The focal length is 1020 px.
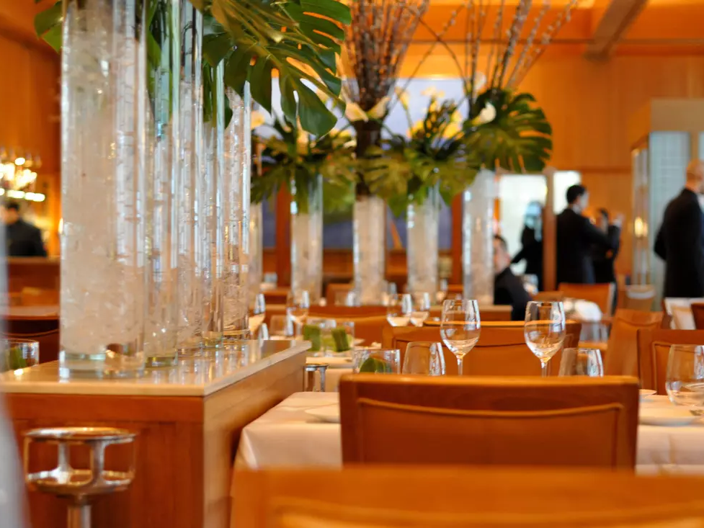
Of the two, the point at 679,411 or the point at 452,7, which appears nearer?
the point at 679,411

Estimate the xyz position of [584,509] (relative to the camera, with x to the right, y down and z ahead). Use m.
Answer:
(0.17, 0.18, 0.77)

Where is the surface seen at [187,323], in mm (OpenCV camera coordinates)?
(-329, 120, 2039)

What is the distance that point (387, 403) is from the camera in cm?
136

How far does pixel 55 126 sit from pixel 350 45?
33.4 feet

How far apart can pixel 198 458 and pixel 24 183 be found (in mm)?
11901

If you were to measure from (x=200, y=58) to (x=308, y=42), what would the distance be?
30cm

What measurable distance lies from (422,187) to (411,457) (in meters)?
4.05

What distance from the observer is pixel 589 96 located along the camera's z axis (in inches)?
570

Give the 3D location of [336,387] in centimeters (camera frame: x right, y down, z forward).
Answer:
(-5, 36, 294)

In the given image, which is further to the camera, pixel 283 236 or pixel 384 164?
pixel 283 236

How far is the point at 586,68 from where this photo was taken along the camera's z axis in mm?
14522

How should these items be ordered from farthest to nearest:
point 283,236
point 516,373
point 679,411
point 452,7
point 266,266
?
point 452,7 → point 266,266 → point 283,236 → point 516,373 → point 679,411

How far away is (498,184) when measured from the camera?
605 cm

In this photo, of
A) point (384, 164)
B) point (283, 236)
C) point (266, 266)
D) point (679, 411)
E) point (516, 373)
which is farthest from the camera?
point (266, 266)

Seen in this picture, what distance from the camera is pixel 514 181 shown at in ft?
40.9

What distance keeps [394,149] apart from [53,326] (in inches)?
106

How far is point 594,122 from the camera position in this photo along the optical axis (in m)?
14.5

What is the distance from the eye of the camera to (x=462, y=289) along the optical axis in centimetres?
582

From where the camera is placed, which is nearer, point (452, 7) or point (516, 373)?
point (516, 373)

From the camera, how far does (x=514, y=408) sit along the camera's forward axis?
135 centimetres

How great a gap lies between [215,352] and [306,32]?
0.75 meters

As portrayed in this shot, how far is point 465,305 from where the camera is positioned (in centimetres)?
228
